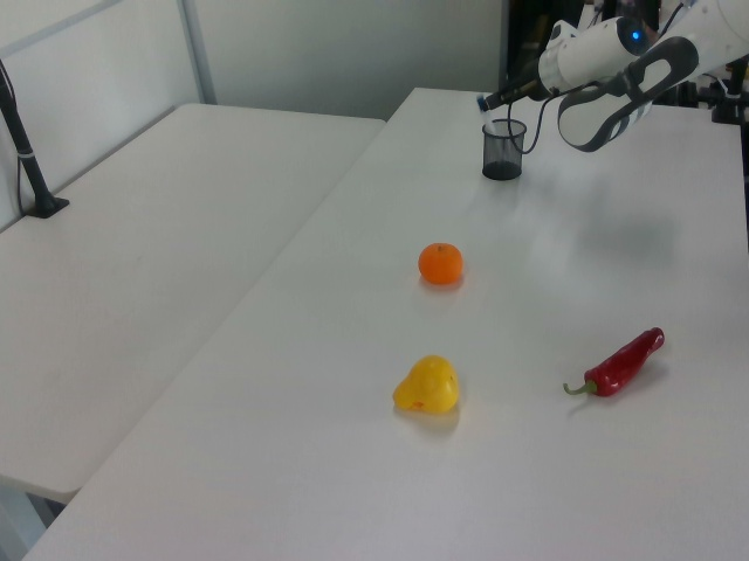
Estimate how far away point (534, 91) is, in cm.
130.4
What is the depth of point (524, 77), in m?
1.31
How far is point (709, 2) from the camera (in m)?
0.98
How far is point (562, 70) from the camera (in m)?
1.22
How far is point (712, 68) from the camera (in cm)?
102.3
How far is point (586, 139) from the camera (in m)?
1.16
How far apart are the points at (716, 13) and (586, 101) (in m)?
0.22
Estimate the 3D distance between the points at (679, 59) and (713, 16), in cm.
6.6
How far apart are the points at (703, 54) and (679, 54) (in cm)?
3.2
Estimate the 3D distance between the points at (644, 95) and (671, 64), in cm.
5.9
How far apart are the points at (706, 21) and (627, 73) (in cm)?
12.3
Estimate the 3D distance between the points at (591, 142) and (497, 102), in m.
0.25
